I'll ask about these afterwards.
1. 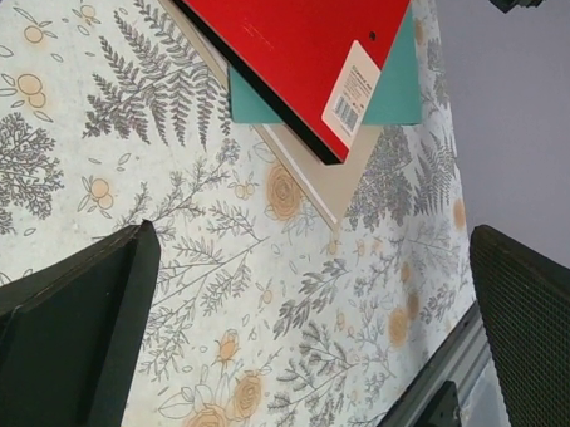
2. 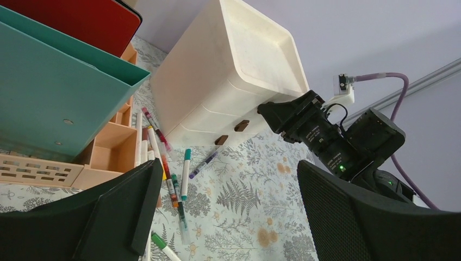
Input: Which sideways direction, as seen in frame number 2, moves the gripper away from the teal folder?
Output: right
